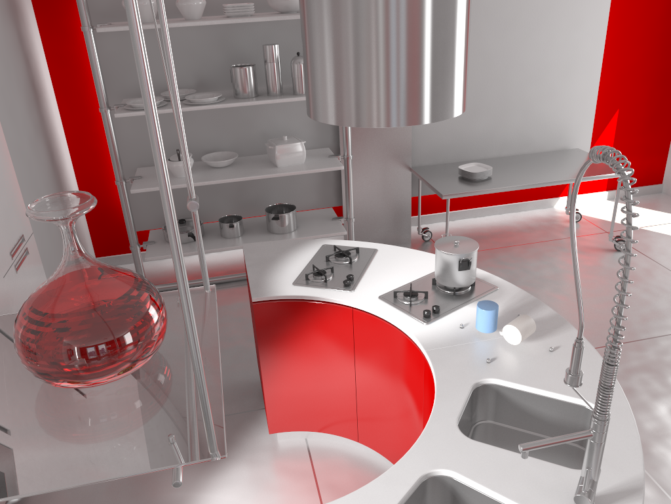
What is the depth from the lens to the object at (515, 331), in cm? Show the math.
Opposite edges: (505, 340), (532, 319)
Physical size across the view ≈ 12.8 cm
Size in the image = √((532 - 505)² + (340 - 319)²) = 34 px
Focal length ≈ 580 px
Distance from the camera = focal length × physical size / size in the image = 580 × 12.8 / 34 = 218.4 cm
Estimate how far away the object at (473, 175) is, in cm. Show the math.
Opposite edges: (459, 176), (491, 175)
Physical size across the view ≈ 25.2 cm
Size in the image = √((491 - 459)² + (176 - 175)²) = 32 px
Distance from the camera = focal length × physical size / size in the image = 580 × 25.2 / 32 = 456.8 cm
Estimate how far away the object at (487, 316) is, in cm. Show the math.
Opposite edges: (488, 300), (486, 333)
Physical size across the view ≈ 12.7 cm
Size in the image = √((488 - 486)² + (333 - 300)²) = 33 px
Distance from the camera = focal length × physical size / size in the image = 580 × 12.7 / 33 = 223.2 cm
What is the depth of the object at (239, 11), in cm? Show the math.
Opposite edges: (223, 12), (254, 11)
Physical size across the view ≈ 20.1 cm
Size in the image = √((254 - 223)² + (12 - 11)²) = 31 px
Distance from the camera = focal length × physical size / size in the image = 580 × 20.1 / 31 = 376.1 cm
